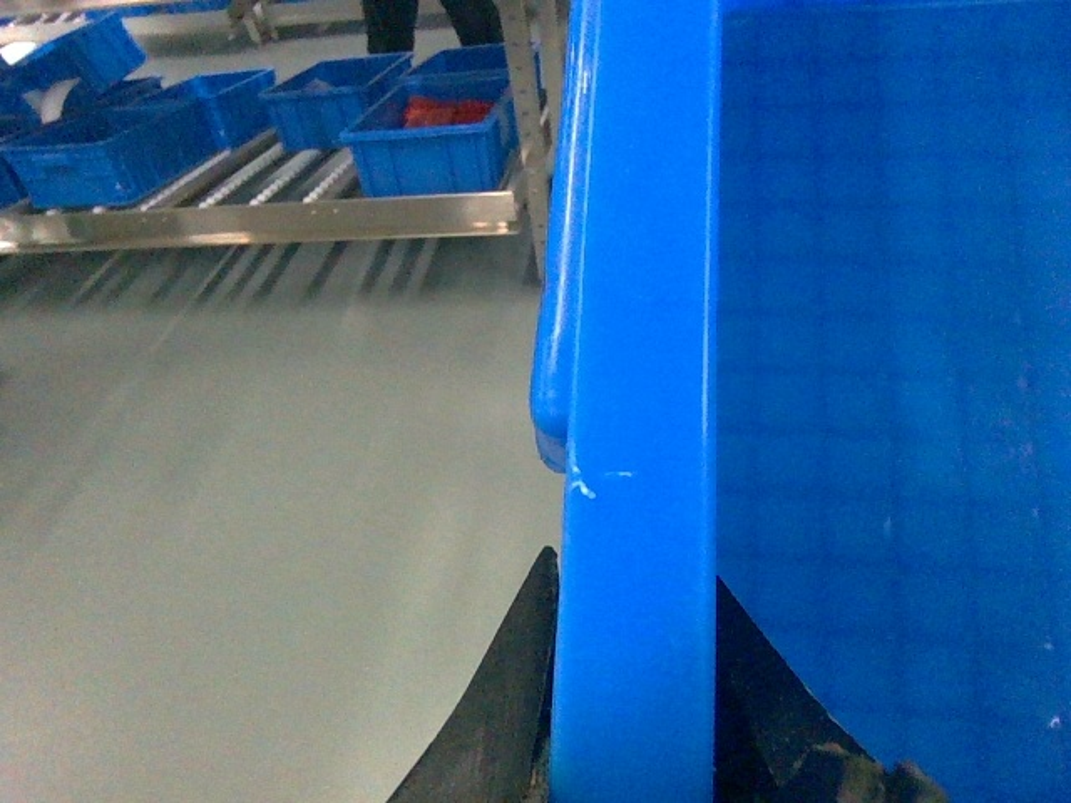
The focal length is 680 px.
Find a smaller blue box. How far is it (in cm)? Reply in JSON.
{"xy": [399, 159], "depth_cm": 156.6}
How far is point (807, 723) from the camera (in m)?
0.067
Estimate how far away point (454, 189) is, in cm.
159.4
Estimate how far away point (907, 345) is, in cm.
22.7
